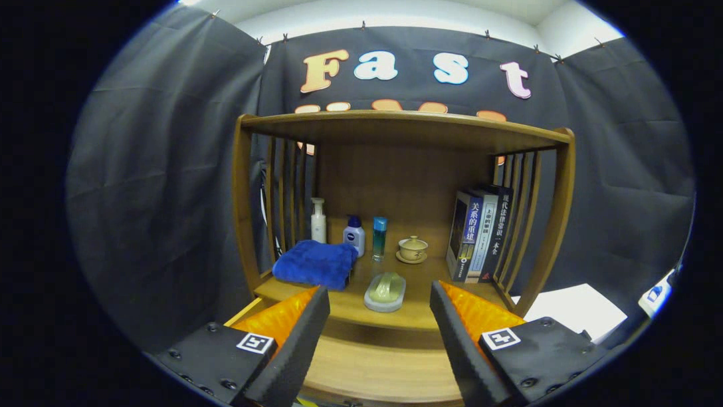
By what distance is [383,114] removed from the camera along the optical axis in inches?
10.83

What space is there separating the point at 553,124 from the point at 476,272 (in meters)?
1.107

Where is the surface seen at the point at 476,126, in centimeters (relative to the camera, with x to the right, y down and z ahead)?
(16.1, -12.5, 25.8)

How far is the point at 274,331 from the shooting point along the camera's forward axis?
8.3 centimetres

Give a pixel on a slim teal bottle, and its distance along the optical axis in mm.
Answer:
(379, 237), 623 mm

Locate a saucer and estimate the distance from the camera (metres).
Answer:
(413, 260), 0.601 metres

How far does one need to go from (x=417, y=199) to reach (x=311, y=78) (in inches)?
40.51

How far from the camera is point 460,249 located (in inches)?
18.84

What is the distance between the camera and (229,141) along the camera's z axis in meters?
1.001

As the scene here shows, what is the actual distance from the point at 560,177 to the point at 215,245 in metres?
1.345

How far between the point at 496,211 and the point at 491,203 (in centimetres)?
2.7

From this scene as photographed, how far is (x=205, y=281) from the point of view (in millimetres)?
849

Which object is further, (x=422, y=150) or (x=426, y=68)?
(x=426, y=68)

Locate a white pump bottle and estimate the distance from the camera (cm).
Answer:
[318,220], 65.3 cm

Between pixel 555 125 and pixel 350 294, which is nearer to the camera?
pixel 350 294

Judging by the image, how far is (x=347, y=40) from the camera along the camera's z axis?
0.968m

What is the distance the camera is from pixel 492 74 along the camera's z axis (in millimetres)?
822

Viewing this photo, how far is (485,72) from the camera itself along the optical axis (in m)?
0.831

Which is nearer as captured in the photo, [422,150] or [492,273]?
[492,273]

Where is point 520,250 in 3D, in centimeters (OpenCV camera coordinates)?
(33.0, 11.5, 35.7)
